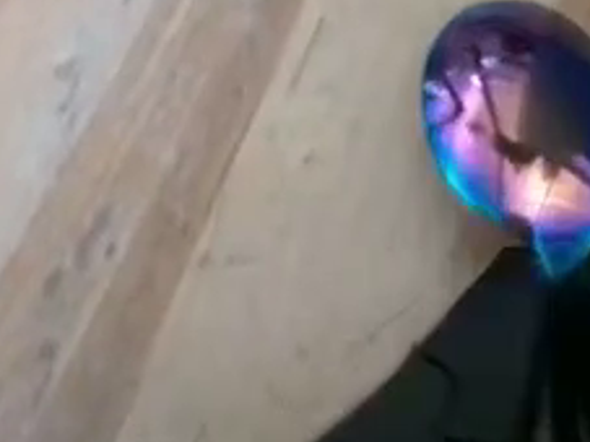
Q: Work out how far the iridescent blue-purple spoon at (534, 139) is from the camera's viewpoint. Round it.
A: 9 centimetres
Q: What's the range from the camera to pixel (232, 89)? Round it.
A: 11 centimetres
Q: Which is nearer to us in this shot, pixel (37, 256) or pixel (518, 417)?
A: pixel (518, 417)
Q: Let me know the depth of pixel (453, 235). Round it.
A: 10 centimetres
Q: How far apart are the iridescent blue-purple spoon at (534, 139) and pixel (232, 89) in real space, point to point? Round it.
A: 4 centimetres
